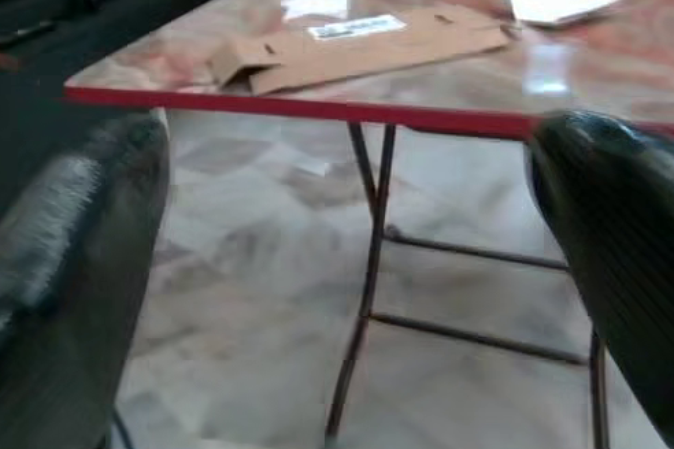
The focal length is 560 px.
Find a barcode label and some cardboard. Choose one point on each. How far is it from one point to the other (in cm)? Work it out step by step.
Barcode label: pixel (377, 25), depth ~ 61.1 cm
Cardboard: pixel (297, 59), depth ~ 53.9 cm
Difference in the image plane ~ 10.4 cm
Depth difference = 61.1 - 53.9 = 7.2 cm
Total distance = sqrt(difference in the image plane**2 + depth difference**2) = sqrt(10.4**2 + 7.2**2) = 12.6 cm
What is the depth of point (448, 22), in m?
0.59
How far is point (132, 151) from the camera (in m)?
0.08
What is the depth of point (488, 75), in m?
0.48
